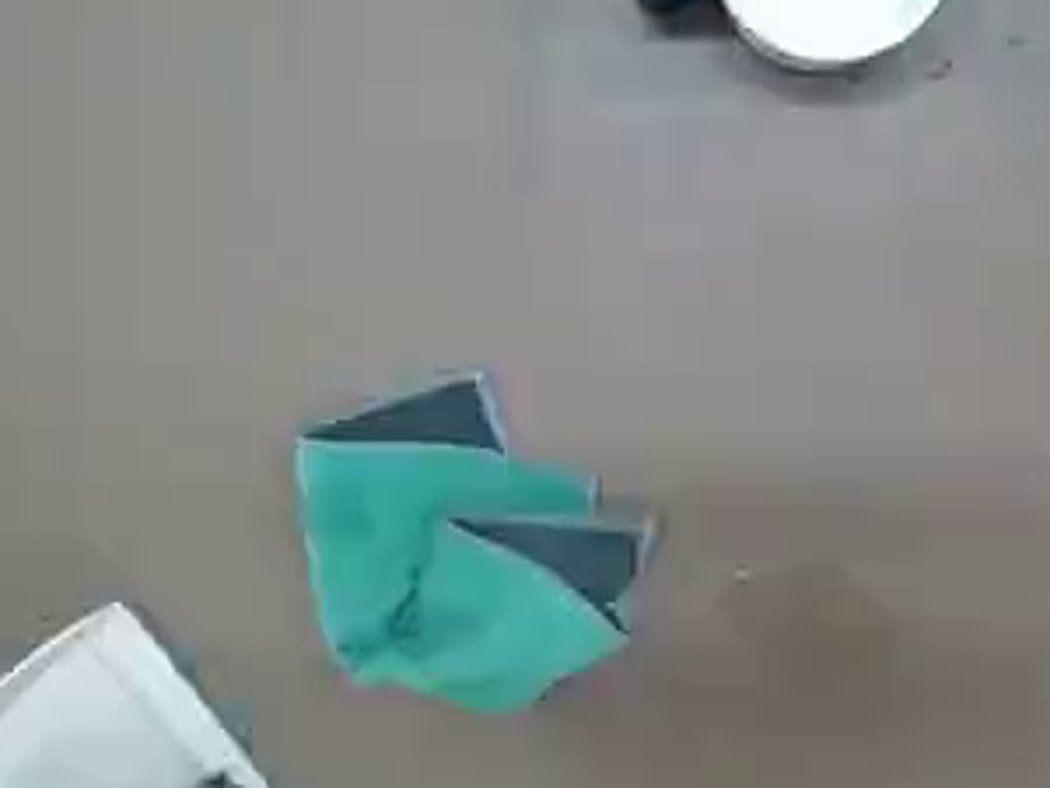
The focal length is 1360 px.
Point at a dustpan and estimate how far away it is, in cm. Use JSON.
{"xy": [96, 733], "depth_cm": 64.5}
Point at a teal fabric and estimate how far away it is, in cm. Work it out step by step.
Position in the image: (432, 611)
Opposite edges: (452, 701), (465, 449)
Apparent span = sqrt((465 - 452)^2 + (701 - 449)^2) = 252 px
Actual span ≈ 11.7 cm
Depth = focal length * actual span / apparent span = 1360 * 11.7 / 252 = 63.1 cm
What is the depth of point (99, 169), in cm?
60.4
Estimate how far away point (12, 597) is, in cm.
63.8
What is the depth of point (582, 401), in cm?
62.2
